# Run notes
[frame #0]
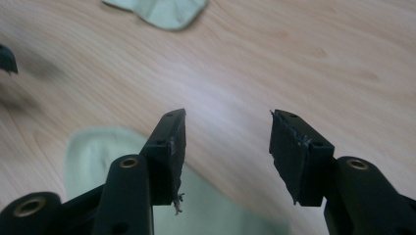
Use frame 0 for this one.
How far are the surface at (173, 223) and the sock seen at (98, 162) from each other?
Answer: roughly 0.073 meters
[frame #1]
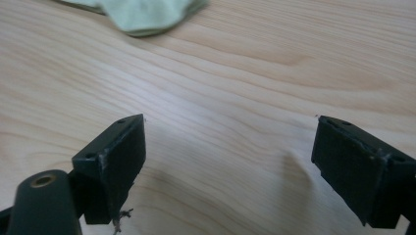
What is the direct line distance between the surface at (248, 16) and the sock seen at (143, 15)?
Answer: roughly 0.080 meters
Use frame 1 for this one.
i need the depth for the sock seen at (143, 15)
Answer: roughly 0.152 meters
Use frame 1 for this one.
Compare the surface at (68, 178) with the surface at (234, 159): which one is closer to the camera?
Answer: the surface at (68, 178)
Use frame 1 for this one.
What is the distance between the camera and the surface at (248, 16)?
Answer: roughly 0.167 meters
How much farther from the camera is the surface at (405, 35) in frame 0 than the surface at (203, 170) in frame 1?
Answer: 0.103 meters
